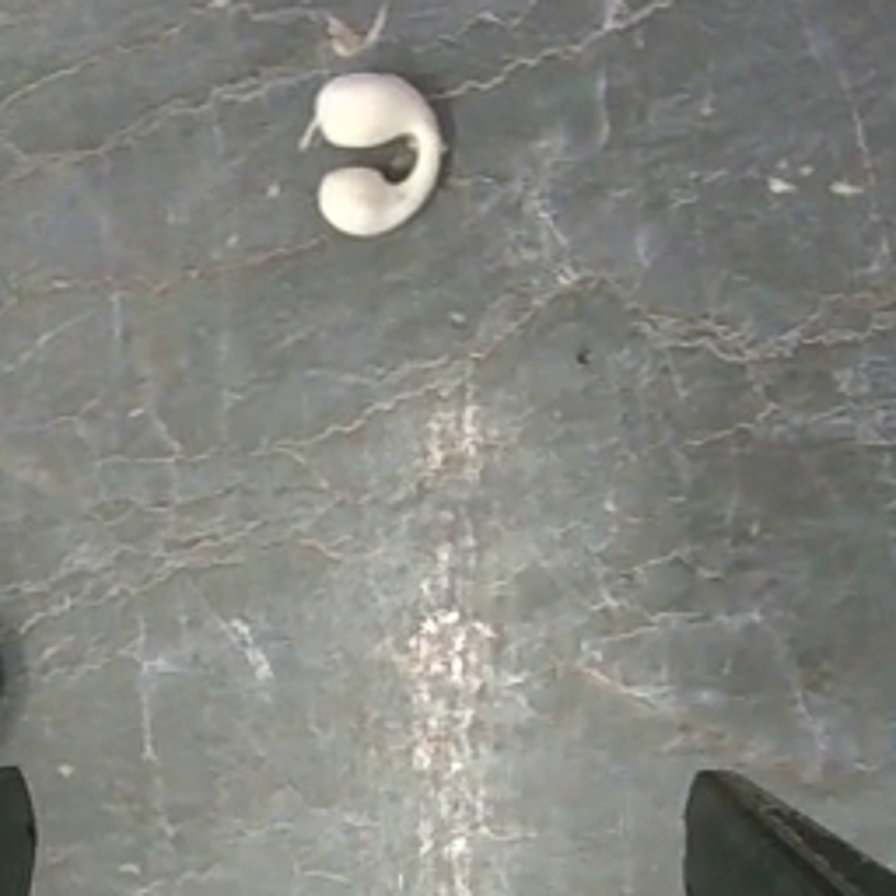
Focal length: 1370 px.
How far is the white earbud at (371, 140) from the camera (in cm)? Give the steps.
True span ≈ 2.7 cm
Opposite edges: (354, 73), (394, 225)
Apparent span = √((394 − 354)² + (225 − 73)²) = 157 px
Distance = focal length × true span ÷ apparent span = 1370 × 2.7 ÷ 157 = 23.6 cm
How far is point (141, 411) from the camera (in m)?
0.283
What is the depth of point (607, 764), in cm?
26.0
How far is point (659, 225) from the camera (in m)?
0.238
